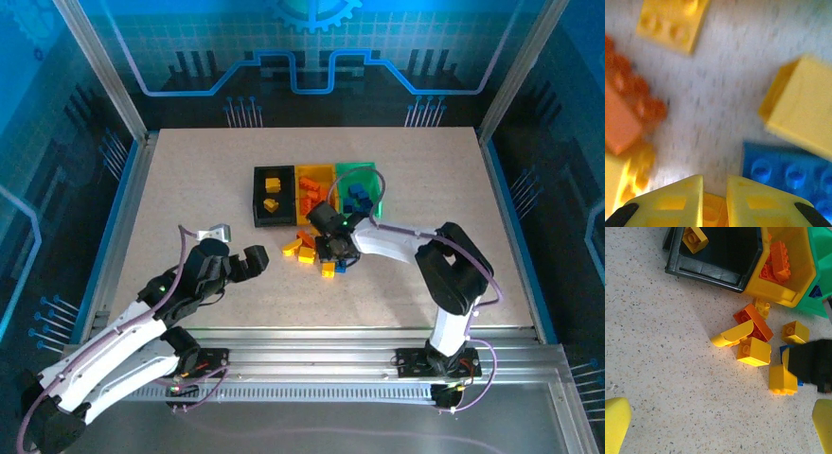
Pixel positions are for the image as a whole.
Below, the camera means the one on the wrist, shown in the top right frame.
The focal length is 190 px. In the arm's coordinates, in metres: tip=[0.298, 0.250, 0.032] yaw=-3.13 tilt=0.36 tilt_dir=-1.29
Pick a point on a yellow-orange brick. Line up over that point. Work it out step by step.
Yellow-orange brick: at (713, 208)
Where the gripper would land: (718, 168)
Gap right in the image: about -0.002 m
Gap up in the image: about -0.021 m
Image right, in the arm's axes = (cos(yaw), sin(yaw)) = (cos(-3.13), sin(-3.13)) = (-1.000, -0.012)
Image up, in the arm's axes = (-sin(yaw), cos(yaw)) = (0.012, -1.000)
Move = gap right * image right + gap up * image up = -0.002 * (-1.000, -0.012) + (-0.021) * (0.012, -1.000) = (0.002, 0.021) m
New position = tip + move = (0.298, 0.250) + (0.002, 0.021) = (0.300, 0.271) m
Distance to move = sqrt(0.002^2 + 0.021^2) = 0.021 m
Lined up to begin with (within 0.02 m)? 0.021 >= 0.02, so no
